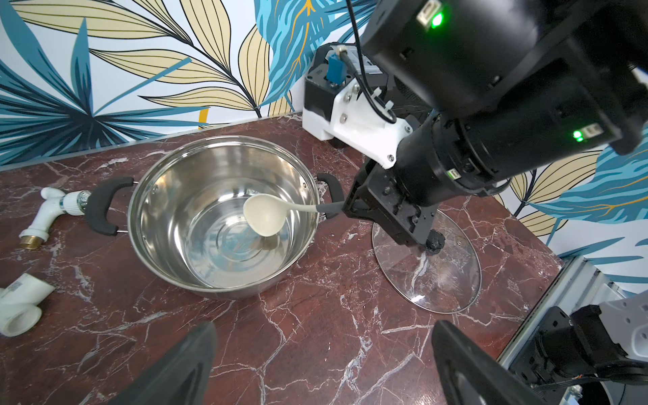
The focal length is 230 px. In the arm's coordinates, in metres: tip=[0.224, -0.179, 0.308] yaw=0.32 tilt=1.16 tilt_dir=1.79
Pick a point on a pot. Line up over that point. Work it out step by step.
Pot: pixel (218, 196)
Where the gripper would land: (276, 377)
Offset right in the image ~ -0.144 m
Offset up in the image ~ 0.259 m
Image right, in the arm's axes = (cos(yaw), sin(yaw)) = (cos(0.32), sin(0.32)) = (0.949, 0.315)
Image up, in the arm's axes = (-sin(yaw), cos(yaw)) = (-0.315, 0.949)
Move = offset right * image right + offset up * image up = -0.144 * (0.949, 0.315) + 0.259 * (-0.315, 0.949) = (-0.218, 0.200) m
New position = tip + move = (0.224, -0.179) + (-0.218, 0.200) = (0.006, 0.021) m
Distance to move = sqrt((-0.218)**2 + 0.200**2) = 0.296 m
Already lined up (within 0.02 m)? 0.296 >= 0.02, so no
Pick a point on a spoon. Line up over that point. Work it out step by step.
Spoon: pixel (263, 219)
Where the gripper would land: (276, 377)
Offset right in the image ~ -0.052 m
Offset up in the image ~ 0.211 m
Image right, in the arm's axes = (cos(yaw), sin(yaw)) = (cos(0.32), sin(0.32)) = (0.949, 0.315)
Image up, in the arm's axes = (-sin(yaw), cos(yaw)) = (-0.315, 0.949)
Move = offset right * image right + offset up * image up = -0.052 * (0.949, 0.315) + 0.211 * (-0.315, 0.949) = (-0.116, 0.184) m
New position = tip + move = (0.224, -0.179) + (-0.116, 0.184) = (0.108, 0.005) m
Distance to move = sqrt((-0.116)**2 + 0.184**2) = 0.218 m
Already lined up (within 0.02 m)? 0.218 >= 0.02, so no
